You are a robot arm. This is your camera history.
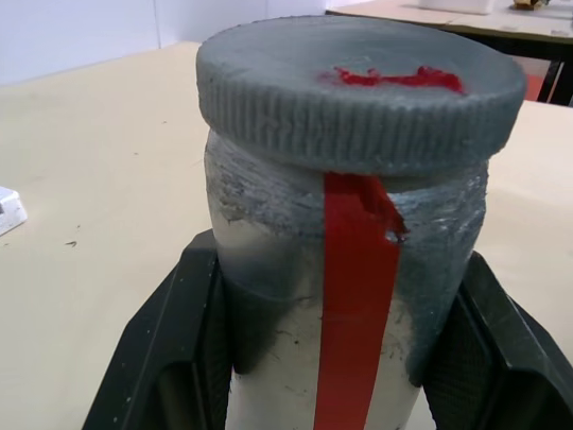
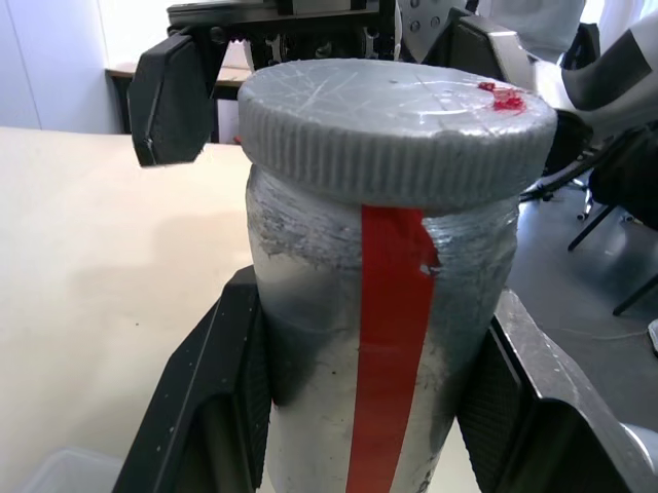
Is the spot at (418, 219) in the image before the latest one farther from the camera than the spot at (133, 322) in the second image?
no

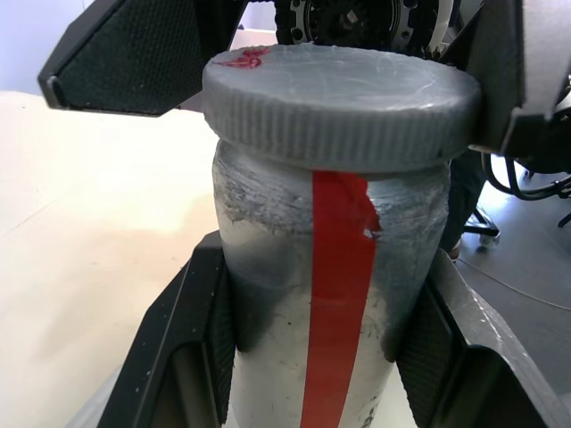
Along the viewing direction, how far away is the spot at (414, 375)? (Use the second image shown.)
6.4 cm

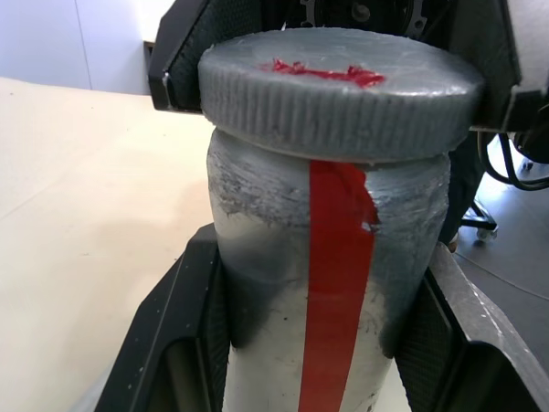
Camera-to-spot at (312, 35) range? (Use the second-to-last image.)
12.5 cm

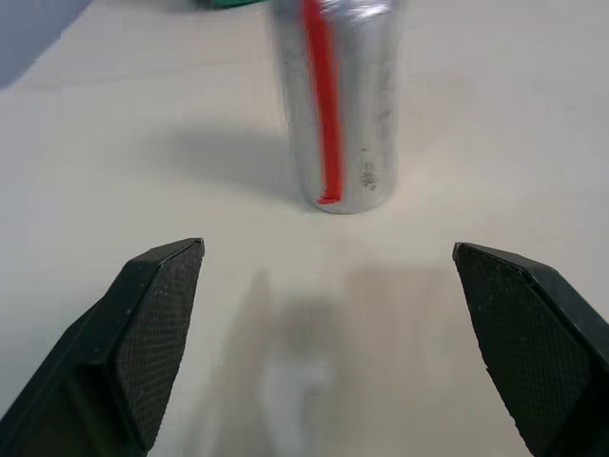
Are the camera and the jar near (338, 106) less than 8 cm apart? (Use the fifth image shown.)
no

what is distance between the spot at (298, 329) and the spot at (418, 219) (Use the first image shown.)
2.4 cm

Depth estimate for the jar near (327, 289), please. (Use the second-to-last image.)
6.0 cm

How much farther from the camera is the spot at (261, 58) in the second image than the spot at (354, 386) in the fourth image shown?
5.7 cm

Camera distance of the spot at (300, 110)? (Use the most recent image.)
15.3 cm

